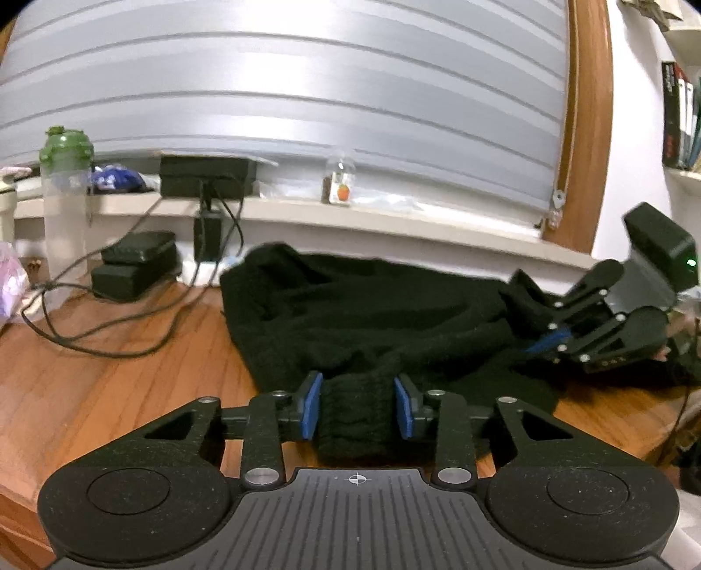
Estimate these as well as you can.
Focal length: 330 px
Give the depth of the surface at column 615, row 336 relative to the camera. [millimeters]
That's 220 millimeters.
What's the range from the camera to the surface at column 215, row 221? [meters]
About 0.383 meters.
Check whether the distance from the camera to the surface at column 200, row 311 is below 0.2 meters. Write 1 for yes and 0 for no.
0
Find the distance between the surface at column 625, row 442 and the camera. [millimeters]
I'd say 204 millimeters.
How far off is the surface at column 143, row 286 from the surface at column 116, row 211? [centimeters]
About 15.9 centimeters apart.
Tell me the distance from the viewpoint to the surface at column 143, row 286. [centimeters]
The camera is 33.0 centimeters from the surface at column 143, row 286.
